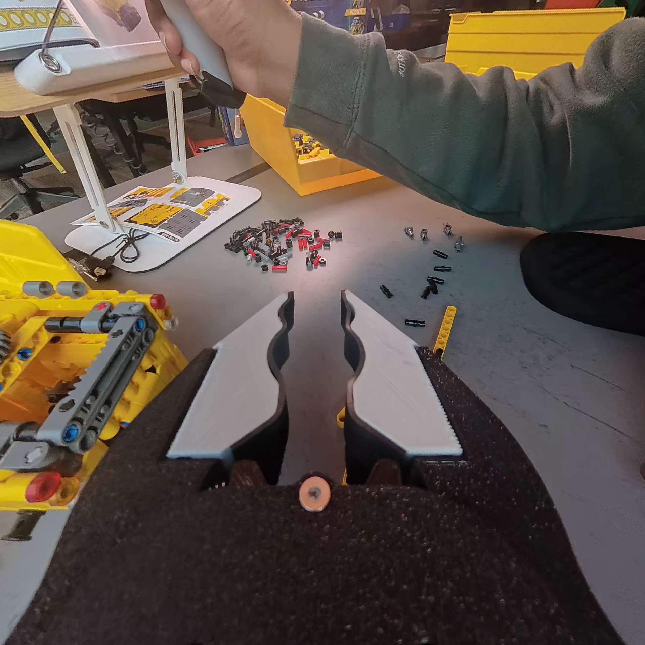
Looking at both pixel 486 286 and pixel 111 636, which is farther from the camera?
pixel 486 286

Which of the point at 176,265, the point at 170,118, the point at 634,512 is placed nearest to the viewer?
the point at 634,512

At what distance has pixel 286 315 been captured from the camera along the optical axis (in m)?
0.11

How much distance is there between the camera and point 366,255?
1.008 feet

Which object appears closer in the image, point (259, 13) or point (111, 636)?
point (111, 636)

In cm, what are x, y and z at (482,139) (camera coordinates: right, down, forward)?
(13.6, -15.5, 23.0)

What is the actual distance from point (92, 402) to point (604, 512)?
25.3 cm

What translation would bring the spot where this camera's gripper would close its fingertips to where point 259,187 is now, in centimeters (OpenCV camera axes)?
(-10.1, -20.1, 28.1)

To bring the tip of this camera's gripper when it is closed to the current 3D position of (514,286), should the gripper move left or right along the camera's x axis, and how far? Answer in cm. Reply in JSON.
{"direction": "right", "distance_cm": 18.8}

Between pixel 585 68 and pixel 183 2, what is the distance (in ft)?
1.02

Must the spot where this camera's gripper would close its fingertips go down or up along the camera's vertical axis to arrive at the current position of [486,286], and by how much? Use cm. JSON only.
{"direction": "up", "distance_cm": 2.1}

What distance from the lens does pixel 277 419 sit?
0.07 m

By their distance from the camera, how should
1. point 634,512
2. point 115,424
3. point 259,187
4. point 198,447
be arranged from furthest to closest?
point 259,187 > point 634,512 > point 115,424 > point 198,447

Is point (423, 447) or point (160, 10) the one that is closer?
point (423, 447)

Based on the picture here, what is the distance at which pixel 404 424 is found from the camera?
70 mm

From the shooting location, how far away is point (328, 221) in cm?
35.8

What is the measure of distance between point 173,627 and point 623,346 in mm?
315

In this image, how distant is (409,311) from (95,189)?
34.9cm

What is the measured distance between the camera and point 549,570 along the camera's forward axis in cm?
4.6

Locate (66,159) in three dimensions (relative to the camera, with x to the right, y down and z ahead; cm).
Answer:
(-229.7, -146.4, 242.4)

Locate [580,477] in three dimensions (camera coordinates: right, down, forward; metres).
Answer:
(0.150, 0.090, 0.157)

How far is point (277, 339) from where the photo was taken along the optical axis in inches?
3.95

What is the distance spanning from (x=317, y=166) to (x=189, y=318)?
0.871 feet

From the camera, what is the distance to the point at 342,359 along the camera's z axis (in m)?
0.22

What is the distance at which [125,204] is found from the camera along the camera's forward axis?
399 mm

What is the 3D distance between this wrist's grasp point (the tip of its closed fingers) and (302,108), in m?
0.18

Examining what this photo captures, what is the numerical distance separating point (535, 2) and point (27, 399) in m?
4.73
